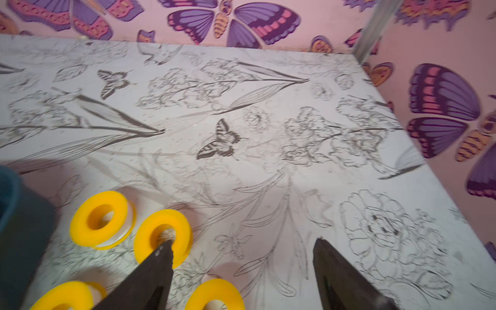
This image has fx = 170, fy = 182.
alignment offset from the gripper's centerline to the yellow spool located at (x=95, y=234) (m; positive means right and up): -0.161, -0.070
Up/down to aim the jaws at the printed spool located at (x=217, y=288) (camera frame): down
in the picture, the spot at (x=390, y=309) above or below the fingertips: below
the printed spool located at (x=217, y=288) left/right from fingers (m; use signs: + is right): -0.026
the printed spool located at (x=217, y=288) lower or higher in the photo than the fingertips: lower
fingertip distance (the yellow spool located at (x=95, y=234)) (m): 0.188
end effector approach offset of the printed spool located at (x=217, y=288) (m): 0.035
